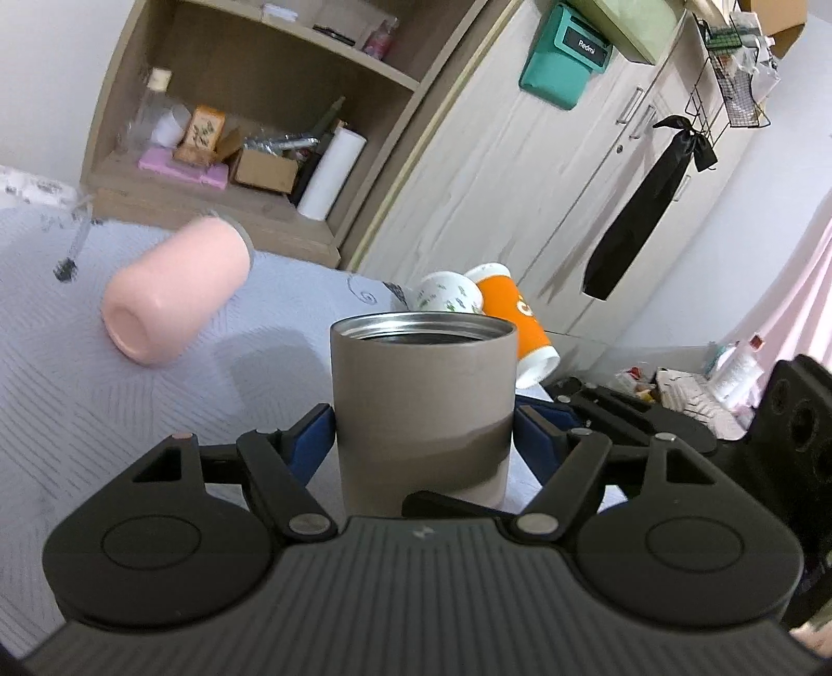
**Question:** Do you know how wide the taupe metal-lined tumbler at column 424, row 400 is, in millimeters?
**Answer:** 61 mm or so.

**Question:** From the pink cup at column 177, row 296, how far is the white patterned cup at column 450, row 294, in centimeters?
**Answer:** Close to 24.7 cm.

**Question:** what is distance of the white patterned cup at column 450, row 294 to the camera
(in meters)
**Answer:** Around 0.367 m.

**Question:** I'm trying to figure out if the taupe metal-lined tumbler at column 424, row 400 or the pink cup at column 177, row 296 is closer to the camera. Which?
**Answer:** The taupe metal-lined tumbler, it seems.

